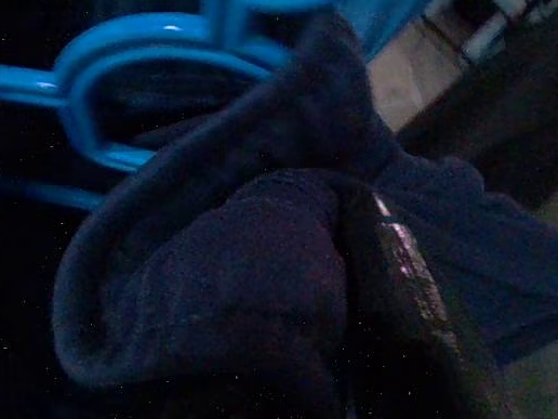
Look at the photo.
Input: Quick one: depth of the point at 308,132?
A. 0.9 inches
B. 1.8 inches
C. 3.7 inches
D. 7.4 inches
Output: C
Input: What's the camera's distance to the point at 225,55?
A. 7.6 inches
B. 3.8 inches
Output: B
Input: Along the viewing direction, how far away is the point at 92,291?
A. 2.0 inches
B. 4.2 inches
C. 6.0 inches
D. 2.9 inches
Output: D
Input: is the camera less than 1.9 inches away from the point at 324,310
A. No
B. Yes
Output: A
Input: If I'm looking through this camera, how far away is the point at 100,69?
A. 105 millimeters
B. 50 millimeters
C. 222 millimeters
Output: A
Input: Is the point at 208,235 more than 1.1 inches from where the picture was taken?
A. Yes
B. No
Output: A
